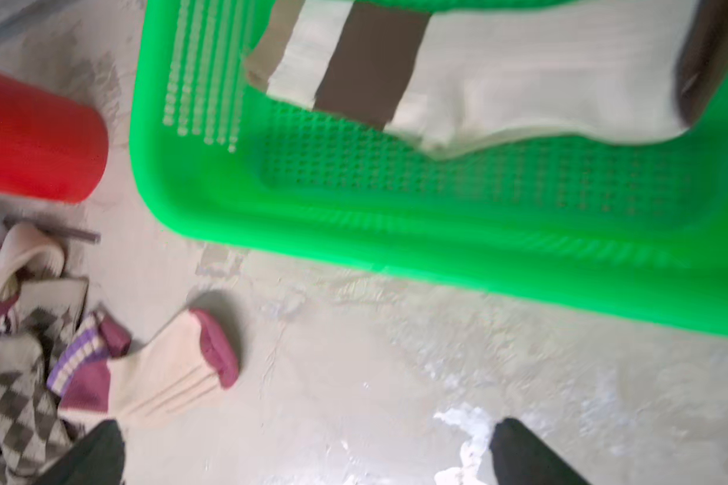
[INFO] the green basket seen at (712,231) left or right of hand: right
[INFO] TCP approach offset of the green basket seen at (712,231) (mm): 128
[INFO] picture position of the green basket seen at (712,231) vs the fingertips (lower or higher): higher
